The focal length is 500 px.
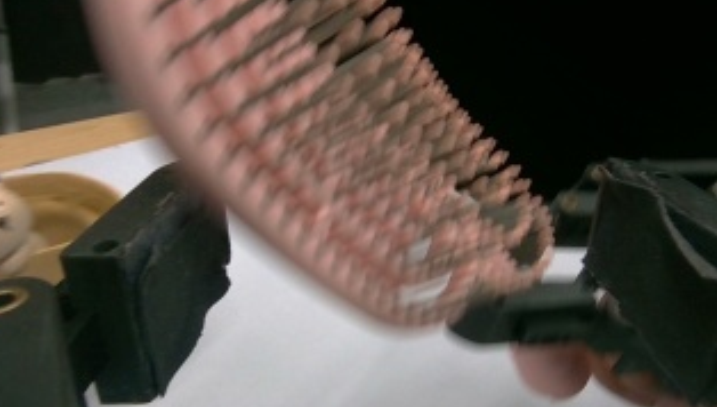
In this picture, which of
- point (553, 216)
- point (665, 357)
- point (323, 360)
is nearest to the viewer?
point (665, 357)

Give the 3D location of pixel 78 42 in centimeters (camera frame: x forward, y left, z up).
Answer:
(214.4, 118.9, 68.6)

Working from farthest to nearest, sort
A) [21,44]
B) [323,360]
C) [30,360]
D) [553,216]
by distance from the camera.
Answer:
[21,44], [323,360], [553,216], [30,360]

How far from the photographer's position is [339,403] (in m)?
0.26

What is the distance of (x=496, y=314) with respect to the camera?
0.14m

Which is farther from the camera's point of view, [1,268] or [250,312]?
[250,312]

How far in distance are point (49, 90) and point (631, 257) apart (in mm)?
2455

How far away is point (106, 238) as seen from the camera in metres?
0.08

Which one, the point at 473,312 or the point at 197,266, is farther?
the point at 473,312

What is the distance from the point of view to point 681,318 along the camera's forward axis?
0.08m

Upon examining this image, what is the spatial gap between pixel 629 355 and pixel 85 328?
0.14 metres

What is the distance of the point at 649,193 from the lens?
0.332 ft

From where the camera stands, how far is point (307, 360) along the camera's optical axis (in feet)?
0.92

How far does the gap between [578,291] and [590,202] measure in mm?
47

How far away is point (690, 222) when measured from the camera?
7.8cm

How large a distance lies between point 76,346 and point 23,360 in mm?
10

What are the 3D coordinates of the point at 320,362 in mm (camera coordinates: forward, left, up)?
(280, 21, -90)

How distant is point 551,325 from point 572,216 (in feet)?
0.16

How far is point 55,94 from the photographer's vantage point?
6.800ft

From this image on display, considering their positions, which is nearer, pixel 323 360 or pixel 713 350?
pixel 713 350

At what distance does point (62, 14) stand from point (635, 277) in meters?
2.44

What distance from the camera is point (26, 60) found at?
200.5 centimetres

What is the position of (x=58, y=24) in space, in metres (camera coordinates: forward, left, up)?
(2.043, 1.215, 0.727)
